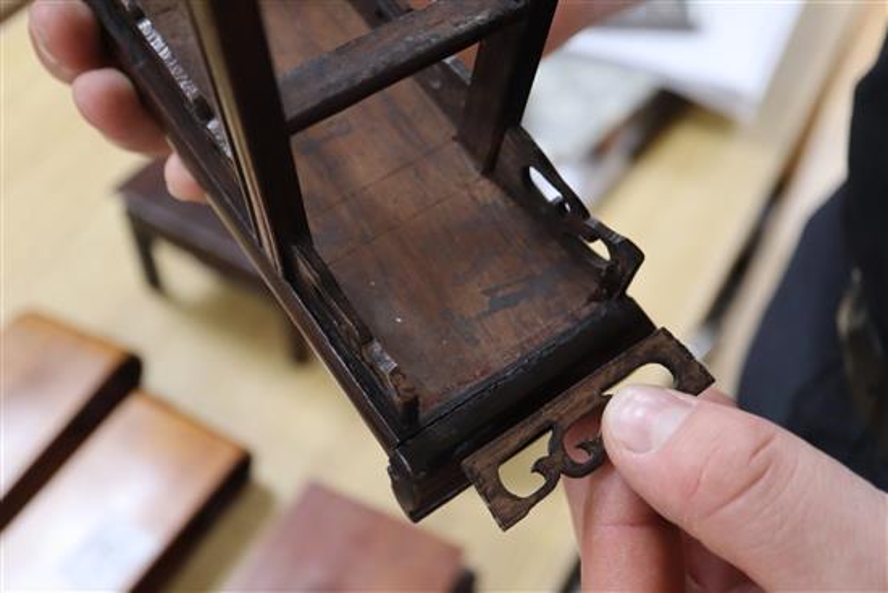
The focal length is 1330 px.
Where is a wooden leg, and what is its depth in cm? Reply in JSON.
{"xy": [146, 254], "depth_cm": 41.1}
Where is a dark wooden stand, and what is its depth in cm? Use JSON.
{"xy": [191, 239], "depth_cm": 41.1}
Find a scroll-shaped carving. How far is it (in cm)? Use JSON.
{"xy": [565, 419], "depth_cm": 25.4}
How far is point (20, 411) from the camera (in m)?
0.301
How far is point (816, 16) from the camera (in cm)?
54.2
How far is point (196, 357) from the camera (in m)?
0.411
